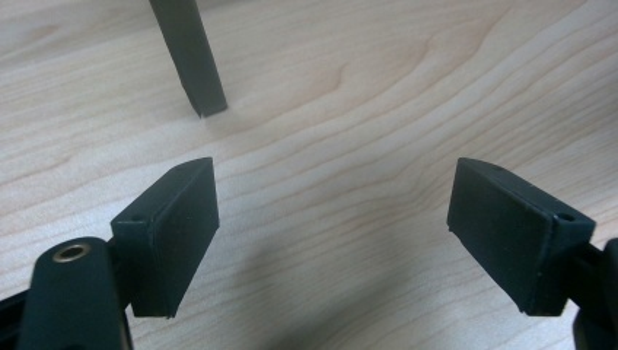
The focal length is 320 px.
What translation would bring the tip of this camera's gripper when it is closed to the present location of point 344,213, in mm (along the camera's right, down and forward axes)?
(8, 13, 45)

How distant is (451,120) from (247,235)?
0.133 meters

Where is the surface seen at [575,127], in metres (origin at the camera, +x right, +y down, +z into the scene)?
(0.157, -0.028, 0.184)

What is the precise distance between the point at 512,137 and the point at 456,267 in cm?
8.7

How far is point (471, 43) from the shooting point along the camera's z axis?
0.217 metres

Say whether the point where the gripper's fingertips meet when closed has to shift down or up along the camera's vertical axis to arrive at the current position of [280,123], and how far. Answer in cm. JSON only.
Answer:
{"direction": "up", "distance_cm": 3.6}

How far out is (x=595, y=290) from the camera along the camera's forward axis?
0.064 m

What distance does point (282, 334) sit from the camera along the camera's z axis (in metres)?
0.134

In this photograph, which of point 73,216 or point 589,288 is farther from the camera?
point 73,216

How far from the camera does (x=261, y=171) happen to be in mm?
167

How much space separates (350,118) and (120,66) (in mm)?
152

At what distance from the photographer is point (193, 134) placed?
17.7 cm

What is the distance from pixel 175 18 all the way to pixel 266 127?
77 mm

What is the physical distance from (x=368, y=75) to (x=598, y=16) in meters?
0.186

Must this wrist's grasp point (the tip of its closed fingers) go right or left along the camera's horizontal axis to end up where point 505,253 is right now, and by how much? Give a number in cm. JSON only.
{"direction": "right", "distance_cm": 4.1}

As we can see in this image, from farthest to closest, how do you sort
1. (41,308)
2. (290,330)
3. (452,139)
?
(452,139) > (290,330) > (41,308)

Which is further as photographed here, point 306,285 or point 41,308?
point 306,285

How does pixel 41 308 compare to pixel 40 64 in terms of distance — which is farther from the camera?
pixel 40 64

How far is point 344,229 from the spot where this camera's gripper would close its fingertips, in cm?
4.6

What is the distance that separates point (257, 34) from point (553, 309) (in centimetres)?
21.4

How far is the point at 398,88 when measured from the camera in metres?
0.196

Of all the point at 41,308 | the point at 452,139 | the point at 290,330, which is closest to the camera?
the point at 41,308

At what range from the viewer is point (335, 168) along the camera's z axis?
0.169 metres

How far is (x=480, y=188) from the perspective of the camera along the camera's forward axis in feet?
0.297

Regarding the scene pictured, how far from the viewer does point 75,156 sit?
0.565ft

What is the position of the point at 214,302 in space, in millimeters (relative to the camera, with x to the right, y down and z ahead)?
(-40, 56, 137)

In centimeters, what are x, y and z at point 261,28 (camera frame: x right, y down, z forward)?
(-3.2, -10.3, 22.0)
